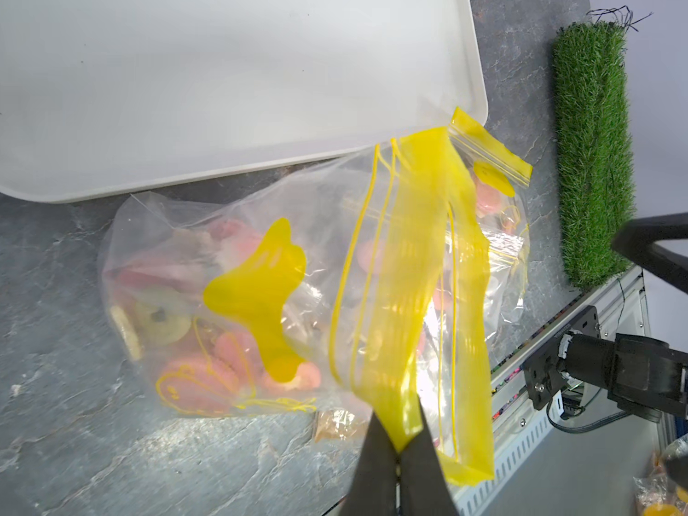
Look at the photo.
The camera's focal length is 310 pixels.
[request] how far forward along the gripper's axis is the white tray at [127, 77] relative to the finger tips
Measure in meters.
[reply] Around 0.155 m.
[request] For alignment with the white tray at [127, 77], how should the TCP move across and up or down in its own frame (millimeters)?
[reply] Left 166 mm, up 83 mm.
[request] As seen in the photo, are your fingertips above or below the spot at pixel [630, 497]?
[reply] Above.
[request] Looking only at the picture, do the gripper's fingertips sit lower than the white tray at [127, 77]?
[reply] Yes.
